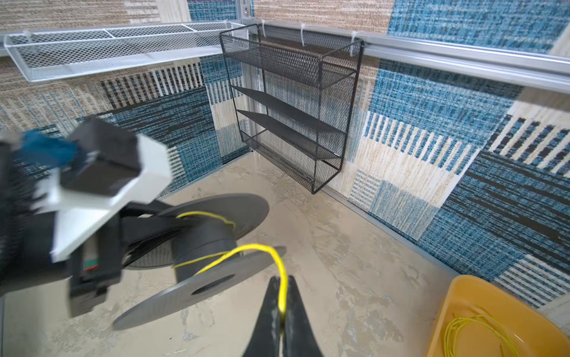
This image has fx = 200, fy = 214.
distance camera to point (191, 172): 72.5 centimeters
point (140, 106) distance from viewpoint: 53.1 centimeters
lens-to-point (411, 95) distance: 39.3 centimeters
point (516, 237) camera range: 36.7 centimeters
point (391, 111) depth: 43.5 centimeters
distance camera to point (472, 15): 29.0 centimeters
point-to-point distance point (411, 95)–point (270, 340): 46.3 centimeters
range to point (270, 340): 6.1 centimeters
